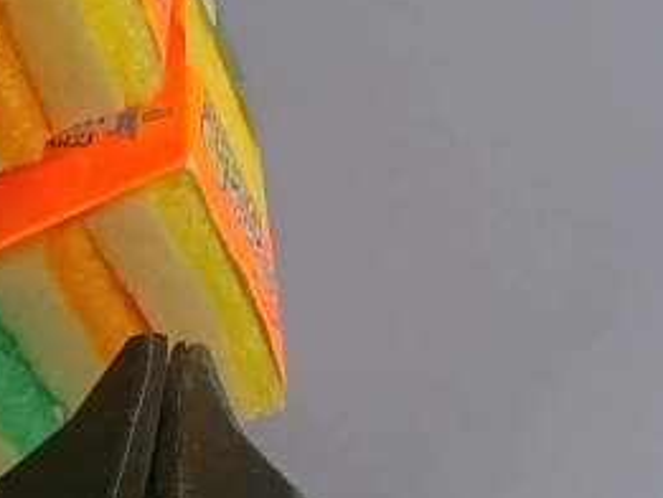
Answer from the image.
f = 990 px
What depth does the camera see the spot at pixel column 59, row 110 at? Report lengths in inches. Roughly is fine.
7 in
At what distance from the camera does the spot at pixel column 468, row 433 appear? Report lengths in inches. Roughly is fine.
20 in
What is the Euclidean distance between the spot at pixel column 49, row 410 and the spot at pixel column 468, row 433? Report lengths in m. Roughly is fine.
0.33 m
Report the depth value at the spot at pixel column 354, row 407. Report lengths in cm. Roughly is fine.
51 cm
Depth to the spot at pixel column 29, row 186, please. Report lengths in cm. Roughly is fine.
19 cm
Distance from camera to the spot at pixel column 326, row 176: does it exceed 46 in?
No
